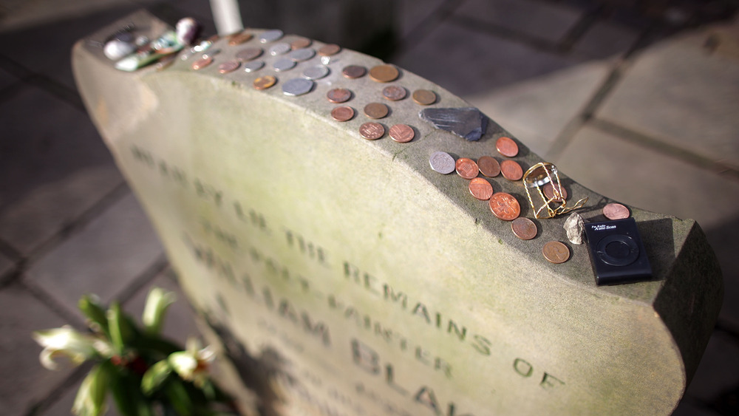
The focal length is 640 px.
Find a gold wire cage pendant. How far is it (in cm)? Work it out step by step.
Position in the image: (556, 195)
Edges: (530, 167), (563, 213)
Apparent span = √((563 - 530)² + (213 - 167)²) = 57 px
True span ≈ 4.5 cm
Distance = focal length × true span / apparent span = 640 × 4.5 / 57 = 50.5 cm
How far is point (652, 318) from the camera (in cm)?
45.0
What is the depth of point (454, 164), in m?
0.511
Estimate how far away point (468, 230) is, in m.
0.495
